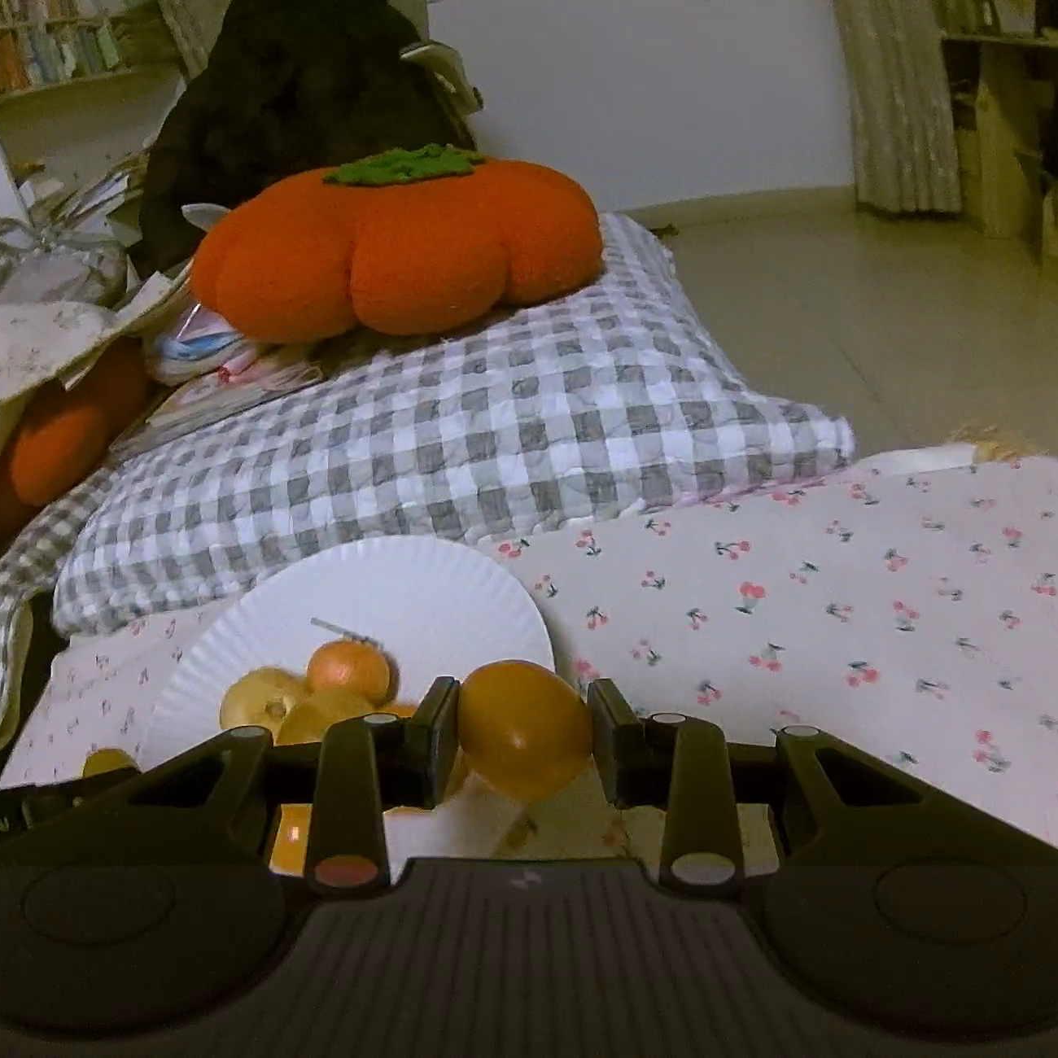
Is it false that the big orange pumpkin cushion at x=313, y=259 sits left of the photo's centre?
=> no
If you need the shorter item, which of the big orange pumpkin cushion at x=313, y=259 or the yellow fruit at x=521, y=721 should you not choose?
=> the big orange pumpkin cushion
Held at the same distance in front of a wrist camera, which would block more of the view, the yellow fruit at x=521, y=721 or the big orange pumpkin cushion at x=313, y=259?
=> the big orange pumpkin cushion
